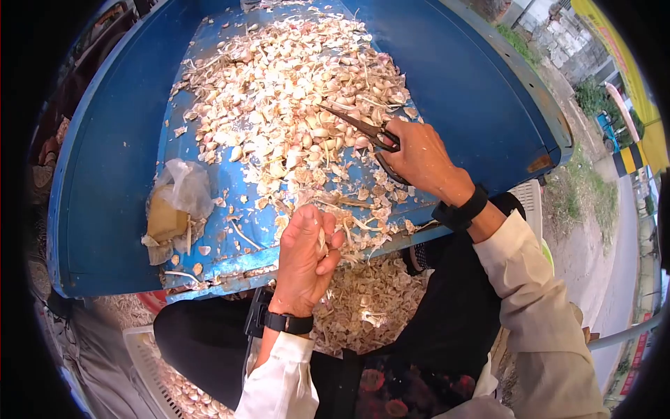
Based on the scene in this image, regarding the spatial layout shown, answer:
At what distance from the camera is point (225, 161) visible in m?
0.345

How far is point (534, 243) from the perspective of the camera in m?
0.196

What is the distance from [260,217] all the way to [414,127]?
26.7 cm

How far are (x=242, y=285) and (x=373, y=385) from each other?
10.75 inches

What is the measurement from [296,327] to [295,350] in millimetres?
29

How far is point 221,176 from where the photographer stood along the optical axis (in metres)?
0.340

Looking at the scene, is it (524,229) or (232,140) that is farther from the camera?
(232,140)

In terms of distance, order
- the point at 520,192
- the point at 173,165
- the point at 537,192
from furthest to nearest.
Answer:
the point at 520,192, the point at 537,192, the point at 173,165

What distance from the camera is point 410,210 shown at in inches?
14.36

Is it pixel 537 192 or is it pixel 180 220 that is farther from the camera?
pixel 537 192

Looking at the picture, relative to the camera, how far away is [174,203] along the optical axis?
244 millimetres

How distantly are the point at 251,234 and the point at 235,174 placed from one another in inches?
4.63

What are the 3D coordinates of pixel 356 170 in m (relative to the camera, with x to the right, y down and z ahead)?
(0.013, -0.089, 0.371)

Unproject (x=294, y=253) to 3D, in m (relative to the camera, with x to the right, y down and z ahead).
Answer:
(-0.061, 0.036, 0.231)

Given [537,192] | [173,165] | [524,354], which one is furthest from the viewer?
[537,192]

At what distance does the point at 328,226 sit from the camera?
0.256 m

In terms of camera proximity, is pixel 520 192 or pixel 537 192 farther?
pixel 520 192

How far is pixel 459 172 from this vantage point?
23.5 centimetres

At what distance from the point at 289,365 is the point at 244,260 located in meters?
0.178

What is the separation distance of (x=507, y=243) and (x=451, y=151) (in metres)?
0.225

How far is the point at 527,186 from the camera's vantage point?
24.41 inches

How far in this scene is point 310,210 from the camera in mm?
224

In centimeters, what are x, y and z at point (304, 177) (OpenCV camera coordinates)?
(-7.3, -7.2, 34.2)
